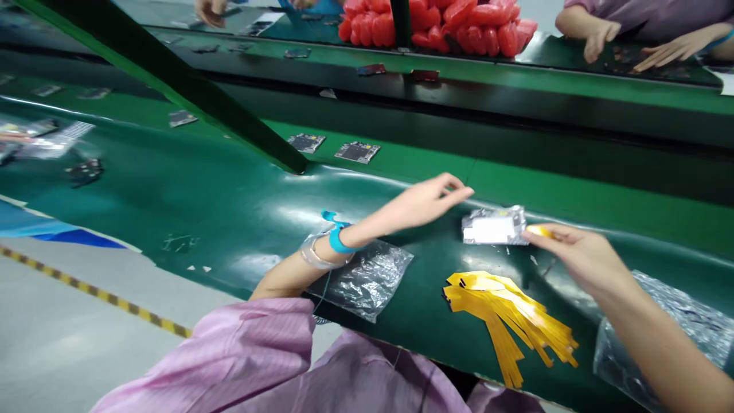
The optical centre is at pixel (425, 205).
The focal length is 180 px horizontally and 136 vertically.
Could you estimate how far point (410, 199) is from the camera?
0.23 metres

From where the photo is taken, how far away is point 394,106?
498 mm

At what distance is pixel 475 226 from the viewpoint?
0.29 meters

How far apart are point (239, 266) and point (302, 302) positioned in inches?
8.82

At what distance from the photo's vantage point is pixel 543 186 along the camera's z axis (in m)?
0.38

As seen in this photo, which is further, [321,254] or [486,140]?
[486,140]

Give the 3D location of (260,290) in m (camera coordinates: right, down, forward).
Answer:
(-0.228, 0.157, 0.248)

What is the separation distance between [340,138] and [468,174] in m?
0.35

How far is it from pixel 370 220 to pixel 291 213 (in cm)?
25.2

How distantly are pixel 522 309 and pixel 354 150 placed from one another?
1.729 feet

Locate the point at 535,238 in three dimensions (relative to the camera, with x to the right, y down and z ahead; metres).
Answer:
(0.149, 0.059, 0.238)

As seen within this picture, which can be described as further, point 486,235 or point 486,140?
point 486,140

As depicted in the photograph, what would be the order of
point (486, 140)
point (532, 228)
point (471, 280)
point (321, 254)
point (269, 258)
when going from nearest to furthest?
1. point (321, 254)
2. point (532, 228)
3. point (471, 280)
4. point (269, 258)
5. point (486, 140)

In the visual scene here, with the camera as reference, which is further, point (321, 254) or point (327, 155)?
point (327, 155)

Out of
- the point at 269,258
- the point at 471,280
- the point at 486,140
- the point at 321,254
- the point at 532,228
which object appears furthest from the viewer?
the point at 486,140

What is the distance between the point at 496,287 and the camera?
0.950 feet

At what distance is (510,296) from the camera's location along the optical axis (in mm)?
284

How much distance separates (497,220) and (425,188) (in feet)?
0.43

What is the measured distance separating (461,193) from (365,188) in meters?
0.22

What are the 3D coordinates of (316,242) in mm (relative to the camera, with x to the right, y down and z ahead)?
(-147, 68, 244)

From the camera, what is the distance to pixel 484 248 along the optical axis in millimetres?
318

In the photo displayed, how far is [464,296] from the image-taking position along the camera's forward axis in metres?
0.29

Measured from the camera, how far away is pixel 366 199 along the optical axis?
1.203ft
